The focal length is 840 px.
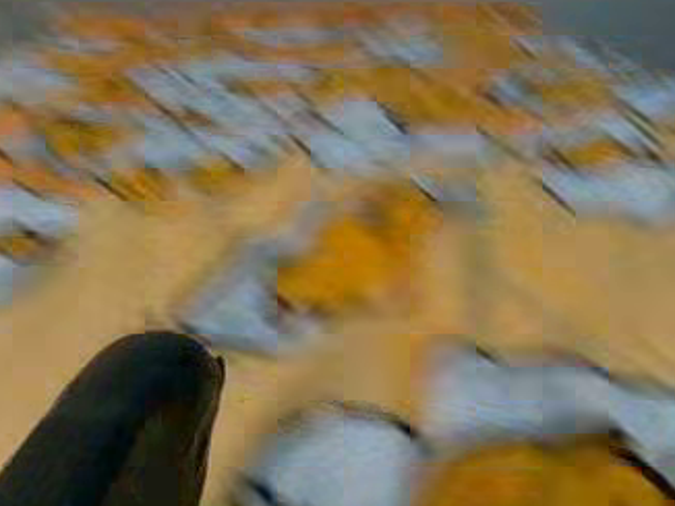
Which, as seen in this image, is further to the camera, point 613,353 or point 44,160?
point 44,160

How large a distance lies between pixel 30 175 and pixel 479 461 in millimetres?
492

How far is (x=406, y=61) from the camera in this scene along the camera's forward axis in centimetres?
94.9

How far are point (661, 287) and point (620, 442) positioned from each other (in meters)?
0.120

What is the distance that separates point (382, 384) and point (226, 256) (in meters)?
0.166

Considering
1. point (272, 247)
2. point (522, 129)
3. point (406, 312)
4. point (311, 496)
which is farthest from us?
point (522, 129)

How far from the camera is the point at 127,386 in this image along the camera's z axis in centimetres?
8.5

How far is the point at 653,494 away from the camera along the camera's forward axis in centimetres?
32.0

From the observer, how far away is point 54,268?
1.638ft

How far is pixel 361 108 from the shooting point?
0.797 m

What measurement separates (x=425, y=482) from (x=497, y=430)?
39 millimetres

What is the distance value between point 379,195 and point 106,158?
266mm

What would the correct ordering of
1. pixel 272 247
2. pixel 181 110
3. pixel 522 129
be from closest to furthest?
pixel 272 247 < pixel 522 129 < pixel 181 110

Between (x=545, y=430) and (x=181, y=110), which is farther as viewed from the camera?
(x=181, y=110)

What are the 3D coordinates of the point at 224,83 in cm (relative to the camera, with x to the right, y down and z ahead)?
(-12.0, -18.0, 93.0)

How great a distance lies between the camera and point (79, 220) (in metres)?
0.577

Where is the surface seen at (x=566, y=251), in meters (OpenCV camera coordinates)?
(0.129, 0.000, 0.465)

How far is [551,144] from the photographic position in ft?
2.098

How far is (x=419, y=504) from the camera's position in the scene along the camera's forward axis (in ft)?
1.055

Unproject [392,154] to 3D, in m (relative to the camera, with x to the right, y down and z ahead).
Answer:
(0.043, -0.075, 0.653)

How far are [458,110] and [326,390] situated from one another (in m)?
0.458

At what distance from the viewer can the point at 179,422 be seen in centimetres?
8.9

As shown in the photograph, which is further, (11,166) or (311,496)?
(11,166)
